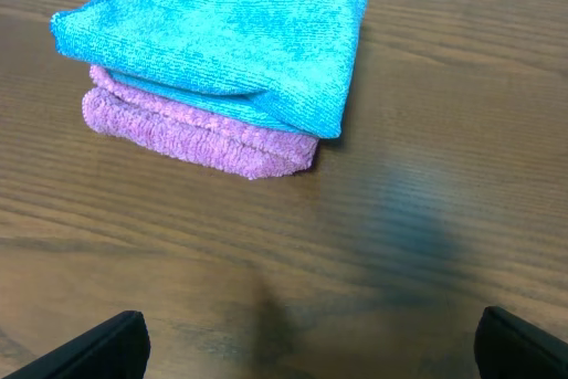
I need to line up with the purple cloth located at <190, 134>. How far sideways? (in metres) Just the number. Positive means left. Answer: 0.068
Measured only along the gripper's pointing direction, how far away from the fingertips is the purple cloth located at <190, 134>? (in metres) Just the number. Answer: 0.140
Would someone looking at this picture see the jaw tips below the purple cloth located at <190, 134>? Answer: yes
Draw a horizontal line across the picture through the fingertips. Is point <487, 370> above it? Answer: no
